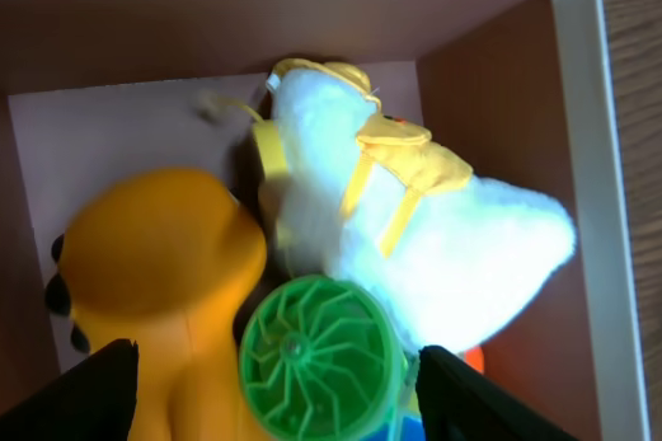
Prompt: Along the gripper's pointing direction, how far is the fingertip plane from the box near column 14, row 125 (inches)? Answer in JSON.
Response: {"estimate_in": 3.6}

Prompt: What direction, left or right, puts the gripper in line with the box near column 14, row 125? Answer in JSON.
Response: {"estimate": "left"}

